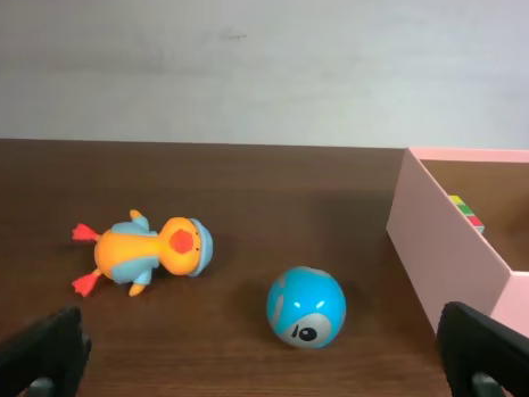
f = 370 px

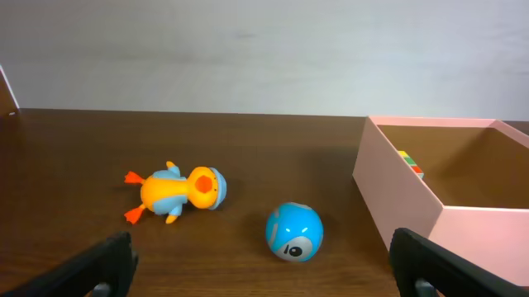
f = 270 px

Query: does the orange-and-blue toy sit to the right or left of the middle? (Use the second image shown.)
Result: left
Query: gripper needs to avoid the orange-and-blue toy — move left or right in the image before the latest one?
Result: right
